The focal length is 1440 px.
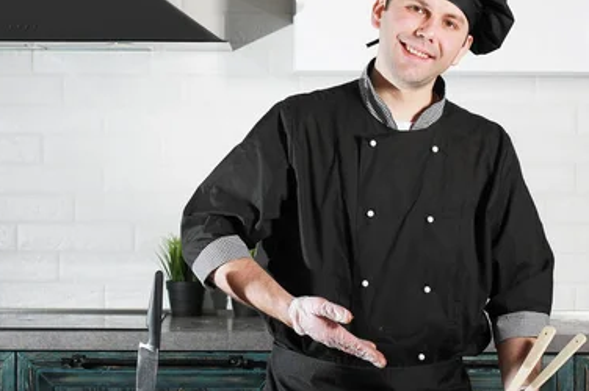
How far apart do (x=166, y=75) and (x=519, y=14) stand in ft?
4.13

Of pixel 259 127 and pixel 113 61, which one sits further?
pixel 113 61

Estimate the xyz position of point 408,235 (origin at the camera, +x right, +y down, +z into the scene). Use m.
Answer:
(0.25, 0.09, 3.19)

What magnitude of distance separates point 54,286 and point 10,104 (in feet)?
2.18

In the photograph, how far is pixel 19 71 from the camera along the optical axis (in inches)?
199

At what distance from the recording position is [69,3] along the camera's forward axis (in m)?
4.53

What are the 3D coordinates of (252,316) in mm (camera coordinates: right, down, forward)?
(-140, 409, 4842)

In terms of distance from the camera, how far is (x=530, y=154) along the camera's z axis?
5.09m

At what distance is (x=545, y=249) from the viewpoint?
3.25m

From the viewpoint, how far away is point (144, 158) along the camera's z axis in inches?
200

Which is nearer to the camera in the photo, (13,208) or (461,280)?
(461,280)

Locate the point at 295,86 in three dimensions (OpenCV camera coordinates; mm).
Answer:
(3, -382, 5054)

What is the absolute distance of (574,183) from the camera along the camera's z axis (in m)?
5.10

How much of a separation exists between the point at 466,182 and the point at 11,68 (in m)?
2.30

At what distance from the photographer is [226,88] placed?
507cm

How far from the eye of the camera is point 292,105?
327cm

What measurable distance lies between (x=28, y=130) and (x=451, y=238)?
7.49ft

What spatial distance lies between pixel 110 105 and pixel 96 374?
111 centimetres

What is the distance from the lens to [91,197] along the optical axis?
16.7 feet

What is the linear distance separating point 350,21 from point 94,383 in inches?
55.3
